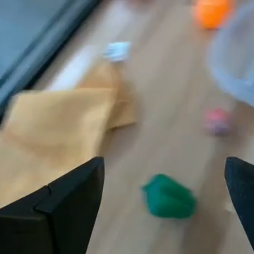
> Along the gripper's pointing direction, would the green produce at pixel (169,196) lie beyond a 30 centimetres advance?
Nope
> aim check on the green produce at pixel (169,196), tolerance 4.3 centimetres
Nope
